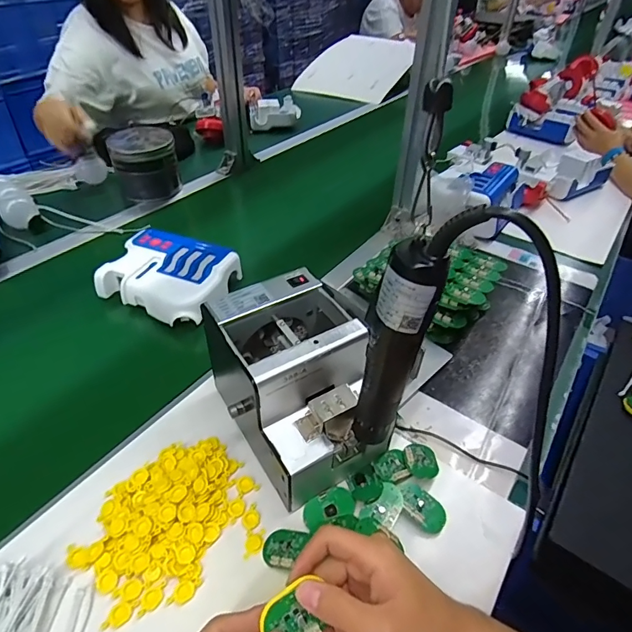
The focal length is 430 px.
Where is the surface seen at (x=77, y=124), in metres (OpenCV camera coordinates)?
(-0.456, -0.366, 0.825)

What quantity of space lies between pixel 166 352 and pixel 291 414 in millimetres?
319

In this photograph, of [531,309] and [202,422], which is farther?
[531,309]

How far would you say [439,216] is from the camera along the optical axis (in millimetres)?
756

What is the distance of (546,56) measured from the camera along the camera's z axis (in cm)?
174.1

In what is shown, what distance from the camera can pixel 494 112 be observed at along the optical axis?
2.16m

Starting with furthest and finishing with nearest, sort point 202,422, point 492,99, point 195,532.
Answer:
point 492,99
point 202,422
point 195,532

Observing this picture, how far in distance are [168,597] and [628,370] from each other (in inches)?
30.14

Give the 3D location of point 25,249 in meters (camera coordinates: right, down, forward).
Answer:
(-0.512, -0.118, 0.759)

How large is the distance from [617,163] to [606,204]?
0.549ft

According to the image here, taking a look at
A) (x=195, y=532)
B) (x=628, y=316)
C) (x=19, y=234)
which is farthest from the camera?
(x=628, y=316)

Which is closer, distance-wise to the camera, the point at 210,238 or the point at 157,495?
the point at 157,495

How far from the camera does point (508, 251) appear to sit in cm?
78.7

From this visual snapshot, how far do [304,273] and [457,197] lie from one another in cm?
36.9

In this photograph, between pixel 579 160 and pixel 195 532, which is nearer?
pixel 195 532

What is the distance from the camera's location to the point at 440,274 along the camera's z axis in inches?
10.58

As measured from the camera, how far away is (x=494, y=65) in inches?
75.23

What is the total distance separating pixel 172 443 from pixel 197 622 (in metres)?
0.18

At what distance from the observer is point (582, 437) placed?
23.45 inches

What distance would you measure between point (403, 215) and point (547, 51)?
1.47 m

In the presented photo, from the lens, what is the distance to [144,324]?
2.162ft

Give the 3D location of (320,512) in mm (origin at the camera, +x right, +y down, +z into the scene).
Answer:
(5, 191, 419)

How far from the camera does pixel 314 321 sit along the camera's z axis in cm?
48.8
